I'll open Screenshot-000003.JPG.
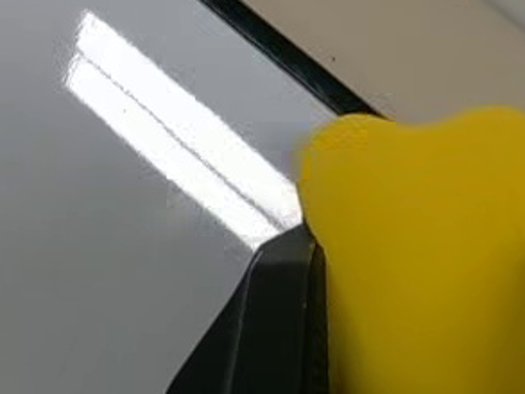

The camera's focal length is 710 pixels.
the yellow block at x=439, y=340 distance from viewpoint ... 8cm
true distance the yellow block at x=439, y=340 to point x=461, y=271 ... 1cm
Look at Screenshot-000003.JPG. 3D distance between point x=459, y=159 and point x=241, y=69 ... 5cm
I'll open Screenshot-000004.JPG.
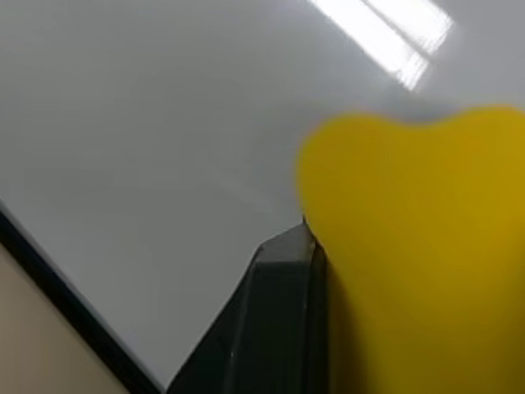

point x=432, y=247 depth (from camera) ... 9cm
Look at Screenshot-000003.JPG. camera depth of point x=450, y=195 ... 9cm
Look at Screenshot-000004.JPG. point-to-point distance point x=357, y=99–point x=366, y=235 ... 4cm
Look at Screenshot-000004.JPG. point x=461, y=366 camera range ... 8cm
